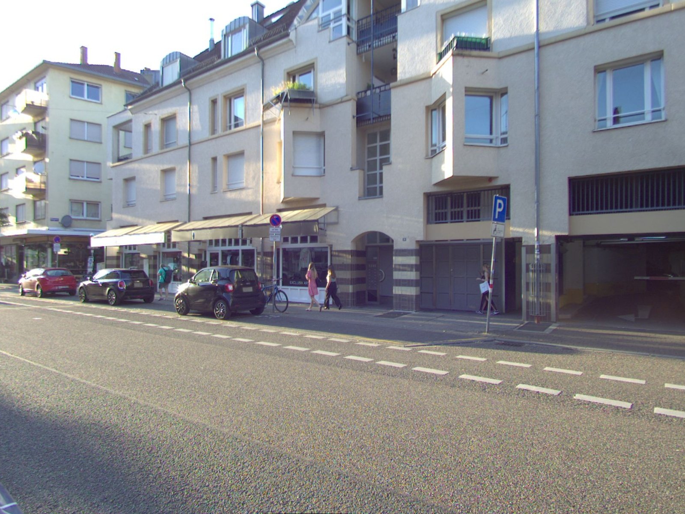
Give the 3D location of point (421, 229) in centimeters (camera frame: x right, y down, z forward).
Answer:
(250, -87, 1392)

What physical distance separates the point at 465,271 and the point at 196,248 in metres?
12.7

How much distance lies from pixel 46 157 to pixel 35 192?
2.70 m

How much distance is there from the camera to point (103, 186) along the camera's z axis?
1307 inches

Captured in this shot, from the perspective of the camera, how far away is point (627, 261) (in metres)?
21.8

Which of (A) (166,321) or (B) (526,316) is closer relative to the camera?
(A) (166,321)

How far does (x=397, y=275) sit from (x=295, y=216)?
4.56m

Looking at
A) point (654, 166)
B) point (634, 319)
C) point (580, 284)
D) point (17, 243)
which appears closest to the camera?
point (654, 166)

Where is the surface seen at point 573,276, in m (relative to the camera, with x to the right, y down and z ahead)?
(8.19, 0.65, 15.85)

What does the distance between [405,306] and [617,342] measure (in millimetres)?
6170

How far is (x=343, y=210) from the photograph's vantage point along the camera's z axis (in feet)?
51.2

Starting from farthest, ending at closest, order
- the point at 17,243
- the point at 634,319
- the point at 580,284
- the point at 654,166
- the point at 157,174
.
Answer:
the point at 17,243 → the point at 157,174 → the point at 580,284 → the point at 634,319 → the point at 654,166

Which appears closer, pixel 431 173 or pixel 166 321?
pixel 166 321

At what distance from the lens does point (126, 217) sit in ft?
79.2

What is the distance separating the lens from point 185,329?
1043 cm

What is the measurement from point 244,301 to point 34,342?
565 cm

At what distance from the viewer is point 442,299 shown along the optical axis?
592 inches

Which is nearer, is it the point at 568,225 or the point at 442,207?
the point at 568,225

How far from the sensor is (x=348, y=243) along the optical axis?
15.5 meters

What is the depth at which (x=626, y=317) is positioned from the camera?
12.9 metres

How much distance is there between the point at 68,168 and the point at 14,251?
31.0ft

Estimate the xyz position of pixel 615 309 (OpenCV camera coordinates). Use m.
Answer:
(9.09, 1.72, 15.03)

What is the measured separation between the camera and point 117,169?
24.9 metres
